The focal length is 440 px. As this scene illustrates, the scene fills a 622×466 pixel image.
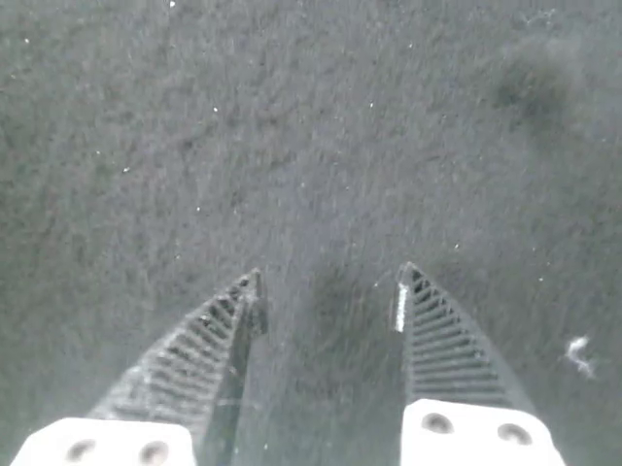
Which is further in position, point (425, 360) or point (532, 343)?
point (532, 343)

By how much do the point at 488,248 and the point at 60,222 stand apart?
14.9 centimetres

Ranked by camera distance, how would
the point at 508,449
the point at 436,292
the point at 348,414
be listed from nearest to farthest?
the point at 508,449 → the point at 436,292 → the point at 348,414

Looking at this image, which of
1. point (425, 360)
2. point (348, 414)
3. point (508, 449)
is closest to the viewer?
point (508, 449)

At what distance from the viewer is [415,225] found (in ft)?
0.51

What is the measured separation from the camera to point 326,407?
5.72 inches

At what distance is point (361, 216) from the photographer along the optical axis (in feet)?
0.51

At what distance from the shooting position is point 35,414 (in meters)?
0.14

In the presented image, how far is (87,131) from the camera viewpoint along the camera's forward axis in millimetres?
157

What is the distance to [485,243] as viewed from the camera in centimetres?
15.6

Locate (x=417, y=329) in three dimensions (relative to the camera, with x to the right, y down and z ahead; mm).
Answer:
(27, 25, 106)

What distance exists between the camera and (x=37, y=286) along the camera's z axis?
14.9cm

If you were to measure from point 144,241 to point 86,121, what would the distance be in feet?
0.16

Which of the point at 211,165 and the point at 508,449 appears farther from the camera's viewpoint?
the point at 211,165

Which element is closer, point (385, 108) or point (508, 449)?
point (508, 449)

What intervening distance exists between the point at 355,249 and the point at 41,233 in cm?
10.8

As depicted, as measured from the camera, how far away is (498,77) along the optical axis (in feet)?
0.55

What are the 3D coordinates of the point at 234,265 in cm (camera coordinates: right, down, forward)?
(-2.4, 1.3, 15.2)

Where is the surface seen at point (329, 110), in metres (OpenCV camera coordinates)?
(0.009, -0.043, 0.163)

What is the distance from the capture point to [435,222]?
0.513 feet

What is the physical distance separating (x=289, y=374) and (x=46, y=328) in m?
0.08

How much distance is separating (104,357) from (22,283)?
3.7 centimetres

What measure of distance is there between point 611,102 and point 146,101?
6.84 inches
